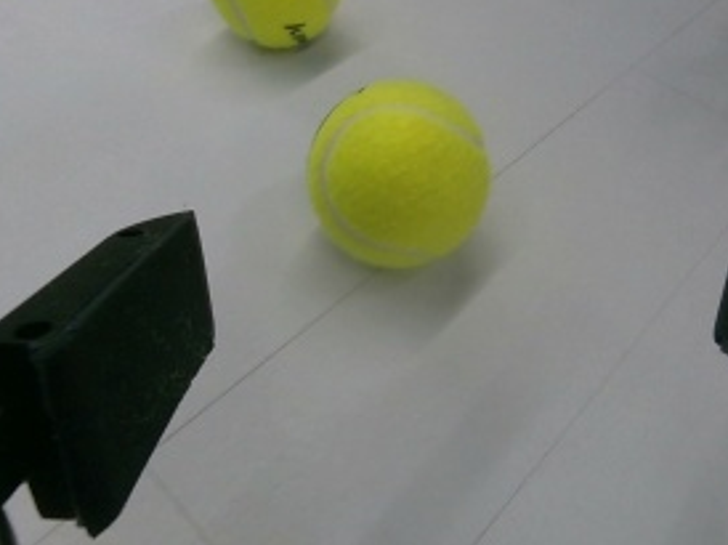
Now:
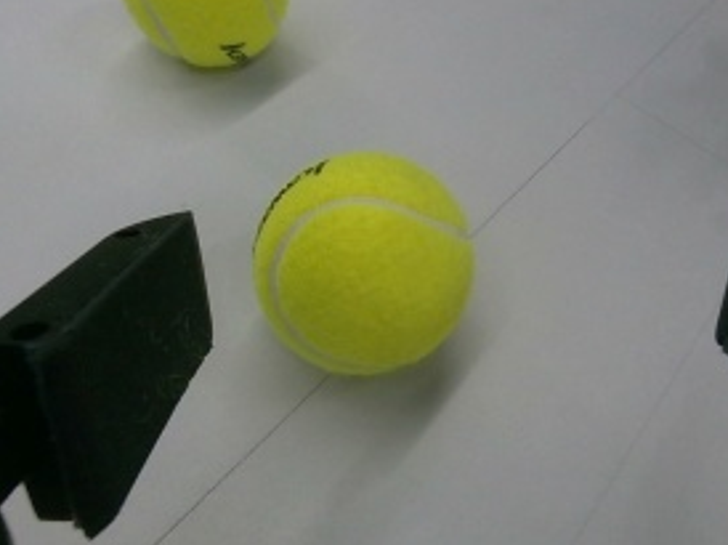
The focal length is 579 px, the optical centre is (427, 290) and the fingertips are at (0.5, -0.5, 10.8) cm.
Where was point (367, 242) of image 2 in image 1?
[397, 136]
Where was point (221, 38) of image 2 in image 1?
[286, 18]
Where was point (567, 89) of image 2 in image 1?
[586, 63]
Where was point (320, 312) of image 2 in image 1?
[359, 195]
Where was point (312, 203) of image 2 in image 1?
[354, 111]
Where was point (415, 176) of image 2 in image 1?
[439, 94]
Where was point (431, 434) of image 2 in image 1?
[453, 327]
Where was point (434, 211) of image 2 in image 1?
[453, 118]
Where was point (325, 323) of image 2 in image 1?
[363, 204]
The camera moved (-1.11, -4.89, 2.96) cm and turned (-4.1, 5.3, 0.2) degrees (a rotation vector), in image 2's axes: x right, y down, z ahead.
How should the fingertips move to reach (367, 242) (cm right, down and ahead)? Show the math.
Same point in image 1: (397, 136)
Lens distortion: small
With the camera's turn undone = (397, 136) rotated by (4.1, -5.3, -0.2) degrees = (341, 89)
Parallax in y = 89 - 242 = -153 px
Pixels from centre = 89 - 290 = -201 px
Depth = (focal length * move down - pixels from centre * move ahead) / parallax = (579 * (-4.89) - (-201) * 2.96) / (-153) = (-2831.31 - (-594.96)) / (-153) = -2236.35 / (-153) = 14.6 cm
Right of the camera = (x - centre x) * depth / focal length = (367 - 427) * 14.6 / 579 = -1.5 cm
Down from the camera = (y - centre y) * depth / focal length = (242 - 290) * 14.6 / 579 = -1.2 cm
Offset = (right, down, depth) - fingertips = (-1.5, -1.2, 14.6) - (0.5, -0.5, 10.8) = (-2.0, -0.7, 3.8) cm
Between the fingers? no
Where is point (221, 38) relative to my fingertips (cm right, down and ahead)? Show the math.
Same point in image 1: (286, 18)
Lens distortion: small
With the camera's turn undone = (286, 18) rotated by (4.1, -5.3, -0.2) degrees = (220, -43)
Parallax in y = -43 - 38 = -81 px
Pixels from centre = -43 - 290 = -333 px
Depth = (focal length * move down - pixels from centre * move ahead) / parallax = (579 * (-4.89) - (-333) * 2.96) / (-81) = (-2831.31 - (-985.68)) / (-81) = -1845.63 / (-81) = 22.8 cm
Right of the camera = (x - centre x) * depth / focal length = (221 - 427) * 22.8 / 579 = -8.1 cm
Down from the camera = (y - centre y) * depth / focal length = (38 - 290) * 22.8 / 579 = -9.9 cm
Offset = (right, down, depth) - fingertips = (-8.1, -9.9, 22.8) - (0.5, -0.5, 10.8) = (-8.6, -9.4, 12.0) cm
Between the fingers? no
